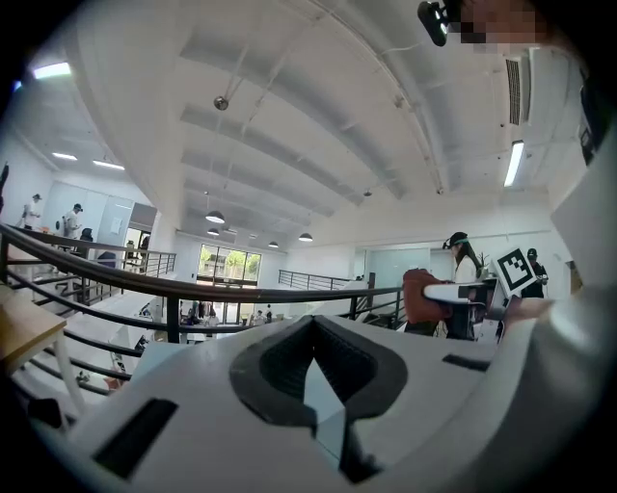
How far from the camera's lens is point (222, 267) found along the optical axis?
562.3cm

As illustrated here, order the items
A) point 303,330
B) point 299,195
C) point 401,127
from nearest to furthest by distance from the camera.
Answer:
1. point 303,330
2. point 401,127
3. point 299,195

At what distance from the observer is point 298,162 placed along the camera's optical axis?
3.320 m

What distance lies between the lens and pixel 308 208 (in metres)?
5.040

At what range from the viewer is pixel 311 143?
9.048ft

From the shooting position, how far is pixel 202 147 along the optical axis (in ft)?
8.612

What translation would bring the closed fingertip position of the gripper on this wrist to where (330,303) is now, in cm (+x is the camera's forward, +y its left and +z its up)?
(268.4, -39.7, -116.9)

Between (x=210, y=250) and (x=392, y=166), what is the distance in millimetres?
7034

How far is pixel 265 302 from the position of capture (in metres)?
0.835

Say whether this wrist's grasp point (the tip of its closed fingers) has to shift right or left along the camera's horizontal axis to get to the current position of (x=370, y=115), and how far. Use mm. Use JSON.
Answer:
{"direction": "right", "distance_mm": 1005}

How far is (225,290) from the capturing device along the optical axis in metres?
0.687

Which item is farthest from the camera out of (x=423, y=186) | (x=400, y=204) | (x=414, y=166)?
(x=400, y=204)

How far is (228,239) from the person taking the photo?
19.568 ft

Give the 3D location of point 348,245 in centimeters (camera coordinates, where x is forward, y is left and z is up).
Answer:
(492.3, -132.6, -5.2)

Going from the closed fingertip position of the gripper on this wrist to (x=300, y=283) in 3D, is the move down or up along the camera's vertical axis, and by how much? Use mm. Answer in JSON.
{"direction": "down", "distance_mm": 1605}

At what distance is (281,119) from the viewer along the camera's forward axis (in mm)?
2179

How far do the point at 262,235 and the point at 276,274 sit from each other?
1924 mm

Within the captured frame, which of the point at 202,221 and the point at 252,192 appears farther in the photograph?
the point at 202,221

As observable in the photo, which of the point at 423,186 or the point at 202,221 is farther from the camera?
the point at 202,221

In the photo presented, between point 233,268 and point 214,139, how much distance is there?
16.245ft

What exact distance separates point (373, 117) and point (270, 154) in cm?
220.8

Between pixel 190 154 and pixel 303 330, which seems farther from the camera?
pixel 190 154

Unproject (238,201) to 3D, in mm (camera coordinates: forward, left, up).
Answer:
(4711, 2519, 1479)

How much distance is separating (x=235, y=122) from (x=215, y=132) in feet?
1.560

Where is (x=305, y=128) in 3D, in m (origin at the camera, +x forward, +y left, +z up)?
(2.367, 0.097, 2.223)

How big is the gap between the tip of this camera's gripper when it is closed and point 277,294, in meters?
0.845

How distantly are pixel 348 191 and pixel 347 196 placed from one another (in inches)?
7.27
